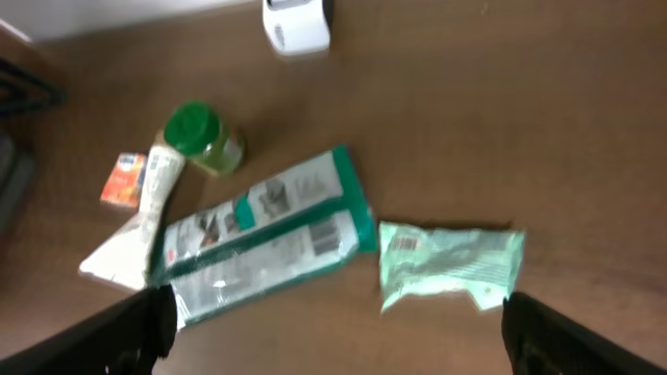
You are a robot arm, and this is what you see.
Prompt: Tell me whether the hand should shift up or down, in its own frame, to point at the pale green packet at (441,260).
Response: down

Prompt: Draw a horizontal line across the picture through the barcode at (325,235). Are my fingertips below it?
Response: yes

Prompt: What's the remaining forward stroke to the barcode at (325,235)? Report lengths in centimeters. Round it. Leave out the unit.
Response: 23

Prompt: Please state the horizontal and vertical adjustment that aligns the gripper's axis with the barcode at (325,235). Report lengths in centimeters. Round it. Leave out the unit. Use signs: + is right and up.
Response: [-1, -12]

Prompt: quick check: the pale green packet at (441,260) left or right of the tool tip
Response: right

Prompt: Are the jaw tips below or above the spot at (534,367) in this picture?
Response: above

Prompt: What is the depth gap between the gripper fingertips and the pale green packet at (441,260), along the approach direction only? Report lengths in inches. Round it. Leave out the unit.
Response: 7

